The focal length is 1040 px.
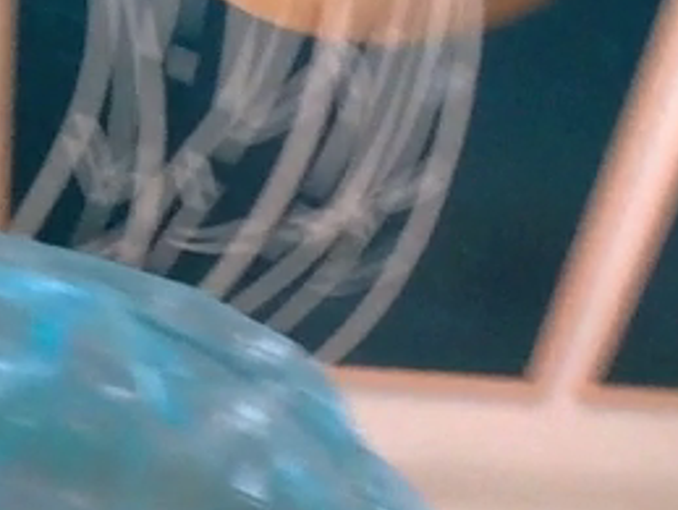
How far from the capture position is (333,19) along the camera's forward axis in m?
0.489

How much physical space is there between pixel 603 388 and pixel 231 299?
242 millimetres

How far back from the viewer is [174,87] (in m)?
0.497

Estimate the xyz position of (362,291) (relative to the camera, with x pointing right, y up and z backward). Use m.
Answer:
(0.014, -0.021, -0.575)

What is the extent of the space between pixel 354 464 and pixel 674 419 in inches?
17.24

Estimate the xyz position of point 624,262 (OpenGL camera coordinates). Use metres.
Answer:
(0.163, -0.005, -0.587)

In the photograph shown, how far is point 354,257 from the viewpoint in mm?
563

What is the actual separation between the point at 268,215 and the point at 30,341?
24.2 centimetres

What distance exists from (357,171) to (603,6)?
14.5cm

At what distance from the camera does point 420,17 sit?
1.619ft

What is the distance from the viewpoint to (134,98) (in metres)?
0.498

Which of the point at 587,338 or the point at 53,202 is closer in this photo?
the point at 53,202

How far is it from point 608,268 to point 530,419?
11.7 cm

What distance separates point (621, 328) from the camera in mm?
613

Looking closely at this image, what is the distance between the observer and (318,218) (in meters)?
0.547

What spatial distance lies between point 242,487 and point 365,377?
0.318m

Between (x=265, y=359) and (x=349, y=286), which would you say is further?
(x=349, y=286)

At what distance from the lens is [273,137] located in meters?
0.518

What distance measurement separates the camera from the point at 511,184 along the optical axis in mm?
549

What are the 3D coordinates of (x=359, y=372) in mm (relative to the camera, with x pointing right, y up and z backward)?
(13, -69, -605)

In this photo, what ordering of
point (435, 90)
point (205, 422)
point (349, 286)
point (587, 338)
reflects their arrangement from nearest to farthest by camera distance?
point (205, 422)
point (435, 90)
point (349, 286)
point (587, 338)

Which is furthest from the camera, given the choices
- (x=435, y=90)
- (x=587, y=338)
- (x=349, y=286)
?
(x=587, y=338)

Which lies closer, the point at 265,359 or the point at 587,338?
the point at 265,359
